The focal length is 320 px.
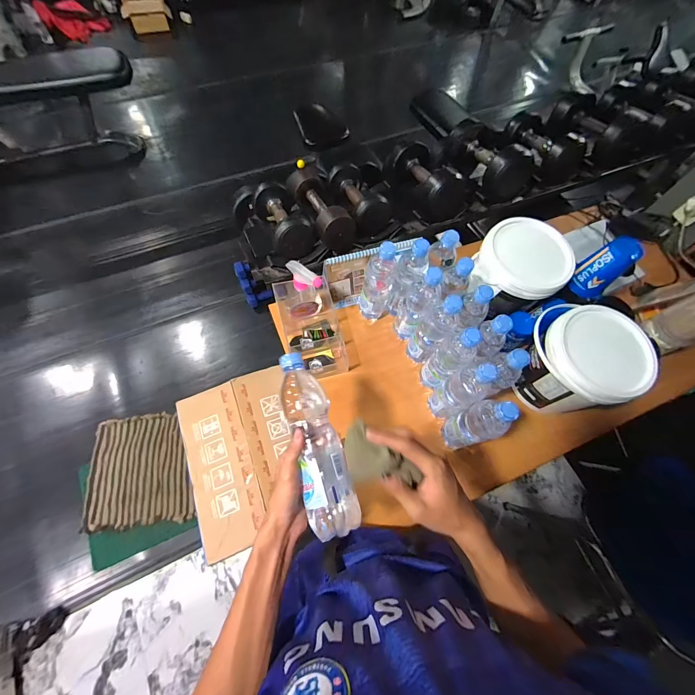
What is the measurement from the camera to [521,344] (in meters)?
0.742

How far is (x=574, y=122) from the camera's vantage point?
116.1 centimetres

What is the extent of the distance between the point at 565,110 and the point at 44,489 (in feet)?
8.420

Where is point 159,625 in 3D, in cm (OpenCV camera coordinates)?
(-70.2, 104.0, 121.0)

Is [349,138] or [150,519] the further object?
[349,138]

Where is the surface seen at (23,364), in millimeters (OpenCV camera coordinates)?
(-1638, 86, 1636)

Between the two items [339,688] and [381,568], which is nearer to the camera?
[339,688]

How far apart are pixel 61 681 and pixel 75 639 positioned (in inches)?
4.46

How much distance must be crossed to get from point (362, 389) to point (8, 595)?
1.656 metres

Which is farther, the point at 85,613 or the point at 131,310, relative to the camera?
the point at 131,310

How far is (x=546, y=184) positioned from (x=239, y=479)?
49.86 inches

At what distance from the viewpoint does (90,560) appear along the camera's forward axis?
127.4 centimetres

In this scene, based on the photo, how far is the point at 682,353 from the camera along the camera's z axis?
3.304 feet

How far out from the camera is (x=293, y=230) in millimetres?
782

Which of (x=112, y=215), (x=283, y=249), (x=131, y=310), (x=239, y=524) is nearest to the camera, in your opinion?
(x=239, y=524)

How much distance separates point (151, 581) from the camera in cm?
125.1

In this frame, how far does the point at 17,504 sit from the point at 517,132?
7.859ft

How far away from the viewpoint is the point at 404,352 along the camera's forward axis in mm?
807

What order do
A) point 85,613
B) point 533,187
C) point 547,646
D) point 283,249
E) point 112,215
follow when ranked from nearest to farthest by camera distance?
point 547,646 → point 283,249 → point 533,187 → point 85,613 → point 112,215

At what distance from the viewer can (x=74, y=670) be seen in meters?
1.153

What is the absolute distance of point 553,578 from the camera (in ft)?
4.512

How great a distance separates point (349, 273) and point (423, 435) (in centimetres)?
41.5

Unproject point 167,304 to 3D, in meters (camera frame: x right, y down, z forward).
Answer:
(-0.993, -0.238, 1.783)
